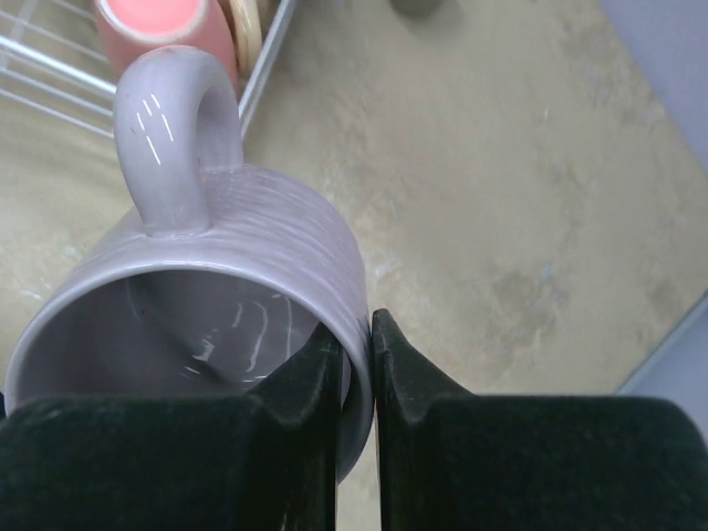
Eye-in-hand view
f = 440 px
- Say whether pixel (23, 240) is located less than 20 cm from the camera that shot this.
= nope
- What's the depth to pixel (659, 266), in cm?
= 49.9
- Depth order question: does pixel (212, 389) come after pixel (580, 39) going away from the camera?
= nope
